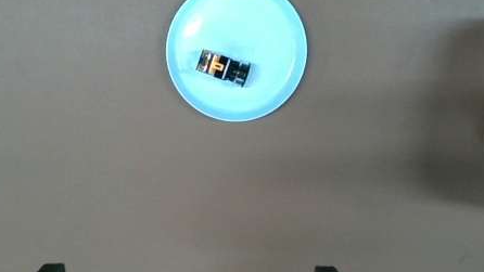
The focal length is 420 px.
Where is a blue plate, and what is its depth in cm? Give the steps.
Location: (240, 20)
Edges: (166, 50), (306, 50)
Size in the image = 306 − 166 = 140 px
True size ≈ 18.6 cm
Distance = focal length × true size / size in the image = 420 × 18.6 / 140 = 55.8 cm
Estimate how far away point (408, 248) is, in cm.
61.7
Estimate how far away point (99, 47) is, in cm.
58.3
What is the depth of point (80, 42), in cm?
58.3
